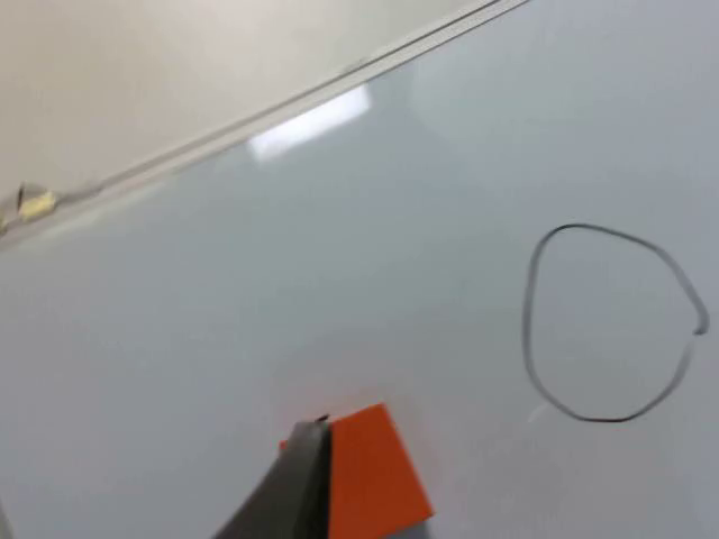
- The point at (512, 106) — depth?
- about 16.8 in
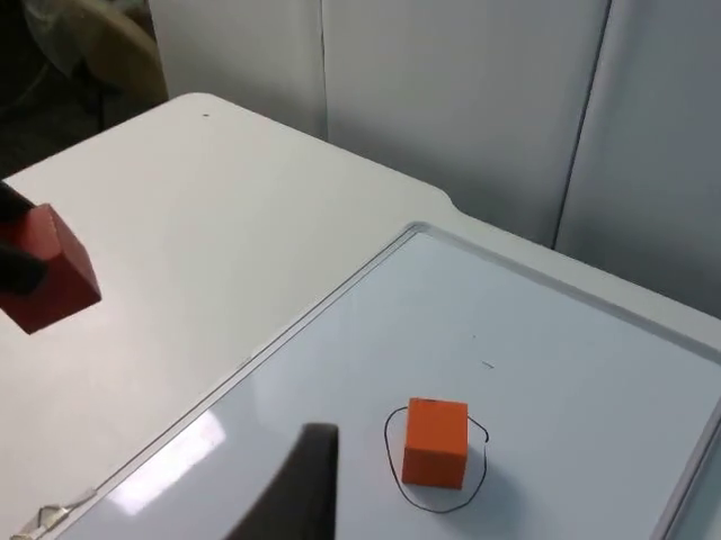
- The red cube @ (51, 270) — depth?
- about 15.6 in
